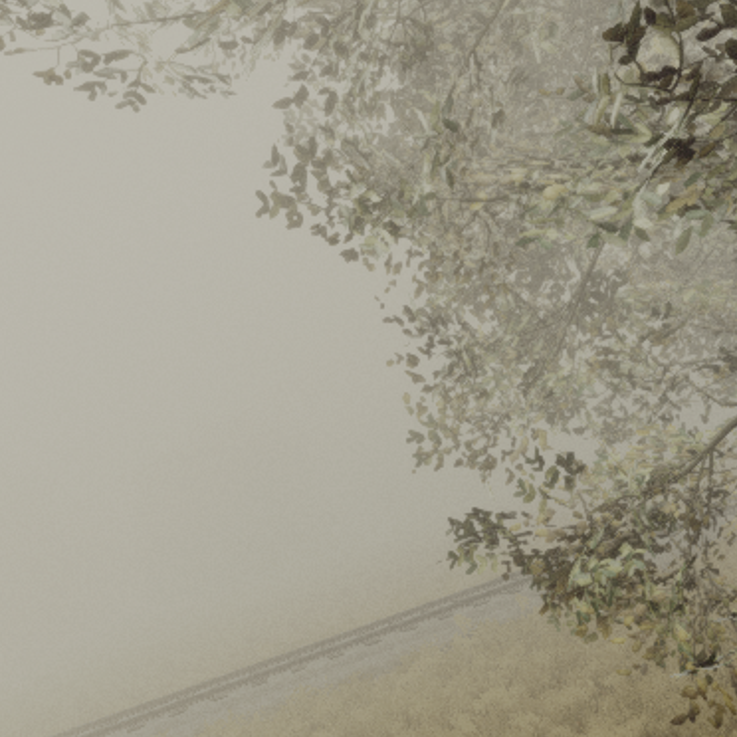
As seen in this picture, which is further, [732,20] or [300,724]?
[300,724]

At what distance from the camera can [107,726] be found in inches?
629

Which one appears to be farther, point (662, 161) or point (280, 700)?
point (280, 700)

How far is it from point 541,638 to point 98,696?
19.3 m

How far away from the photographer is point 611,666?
1111 centimetres

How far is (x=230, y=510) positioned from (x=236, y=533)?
4.55 meters

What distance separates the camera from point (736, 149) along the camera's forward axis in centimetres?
449

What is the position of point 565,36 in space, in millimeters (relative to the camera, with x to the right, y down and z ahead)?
(3069, -5252, 10307)

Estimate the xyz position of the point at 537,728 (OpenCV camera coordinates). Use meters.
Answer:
(2.53, 5.49, 9.85)

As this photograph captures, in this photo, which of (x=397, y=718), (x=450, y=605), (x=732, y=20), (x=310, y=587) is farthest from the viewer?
(x=310, y=587)

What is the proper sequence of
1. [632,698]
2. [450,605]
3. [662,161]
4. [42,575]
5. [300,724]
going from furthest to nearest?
1. [42,575]
2. [450,605]
3. [300,724]
4. [632,698]
5. [662,161]

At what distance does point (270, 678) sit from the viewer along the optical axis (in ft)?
55.5

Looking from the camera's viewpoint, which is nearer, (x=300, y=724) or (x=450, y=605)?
(x=300, y=724)

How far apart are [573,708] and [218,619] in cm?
3277

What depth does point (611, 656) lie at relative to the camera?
11.2 m

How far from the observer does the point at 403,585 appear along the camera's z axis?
28163mm

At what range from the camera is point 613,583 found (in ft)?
21.4

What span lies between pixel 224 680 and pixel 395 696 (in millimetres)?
7421

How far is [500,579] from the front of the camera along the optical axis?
20420 millimetres

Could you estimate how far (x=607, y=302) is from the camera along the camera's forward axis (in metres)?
11.1

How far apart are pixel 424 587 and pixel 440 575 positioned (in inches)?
39.4
